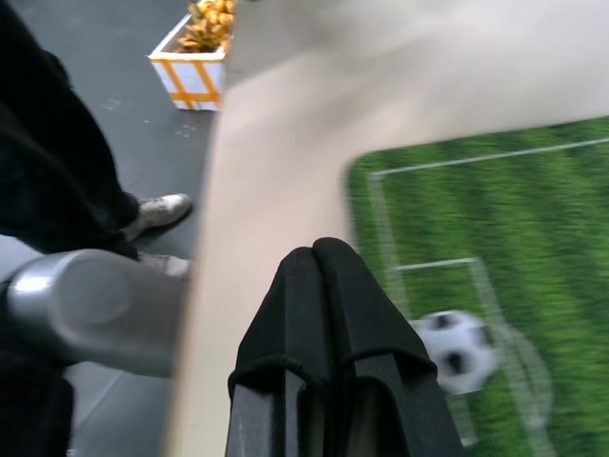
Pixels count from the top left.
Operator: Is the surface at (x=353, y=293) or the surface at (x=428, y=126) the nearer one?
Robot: surface at (x=353, y=293)
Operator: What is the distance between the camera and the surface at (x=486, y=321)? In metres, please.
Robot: 0.129
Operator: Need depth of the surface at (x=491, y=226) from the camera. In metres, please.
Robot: 0.149
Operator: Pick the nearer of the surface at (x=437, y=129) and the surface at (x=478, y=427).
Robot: surface at (x=478, y=427)
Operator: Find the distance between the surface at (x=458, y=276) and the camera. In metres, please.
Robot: 0.140
